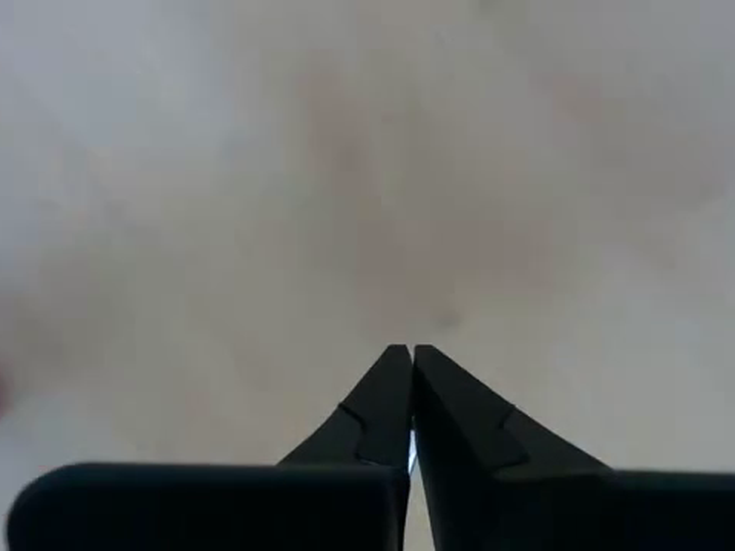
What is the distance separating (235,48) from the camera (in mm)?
107

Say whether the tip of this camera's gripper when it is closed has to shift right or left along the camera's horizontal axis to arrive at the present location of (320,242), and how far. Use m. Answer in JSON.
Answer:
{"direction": "left", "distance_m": 0.020}

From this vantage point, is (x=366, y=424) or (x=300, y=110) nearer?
(x=366, y=424)

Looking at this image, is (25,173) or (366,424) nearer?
(366,424)

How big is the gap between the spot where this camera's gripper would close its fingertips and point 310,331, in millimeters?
30

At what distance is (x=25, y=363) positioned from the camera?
0.129 metres

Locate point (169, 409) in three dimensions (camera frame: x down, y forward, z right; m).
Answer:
(0.036, 0.133, -0.054)

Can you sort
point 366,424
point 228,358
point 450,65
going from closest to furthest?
point 366,424
point 450,65
point 228,358

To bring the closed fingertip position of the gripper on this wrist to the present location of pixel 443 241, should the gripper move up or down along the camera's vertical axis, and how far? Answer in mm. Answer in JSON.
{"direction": "up", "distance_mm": 28}

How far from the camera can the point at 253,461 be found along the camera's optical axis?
138 mm

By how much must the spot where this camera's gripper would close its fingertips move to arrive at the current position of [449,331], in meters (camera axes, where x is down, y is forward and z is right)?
(-0.006, 0.017, 0.012)

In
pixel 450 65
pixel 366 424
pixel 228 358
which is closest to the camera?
pixel 366 424

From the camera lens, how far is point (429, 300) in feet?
0.408

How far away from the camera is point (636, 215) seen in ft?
0.388

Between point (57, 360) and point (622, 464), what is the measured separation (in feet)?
0.516

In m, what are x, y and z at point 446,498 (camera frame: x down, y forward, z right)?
(0.034, 0.076, 0.012)

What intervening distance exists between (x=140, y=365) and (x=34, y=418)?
36 mm

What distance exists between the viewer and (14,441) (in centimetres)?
13.6

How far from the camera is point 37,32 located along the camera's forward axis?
0.347 feet

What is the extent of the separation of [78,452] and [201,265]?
0.068 metres

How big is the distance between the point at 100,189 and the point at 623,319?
132 mm

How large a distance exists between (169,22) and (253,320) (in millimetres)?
70

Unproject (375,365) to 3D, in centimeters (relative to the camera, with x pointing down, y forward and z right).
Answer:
(1.7, 9.3, 0.2)

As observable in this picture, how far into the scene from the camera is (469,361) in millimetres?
129

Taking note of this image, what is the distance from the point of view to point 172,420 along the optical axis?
13.4cm

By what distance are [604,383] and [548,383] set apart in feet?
0.049

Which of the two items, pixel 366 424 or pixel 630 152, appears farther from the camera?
pixel 630 152
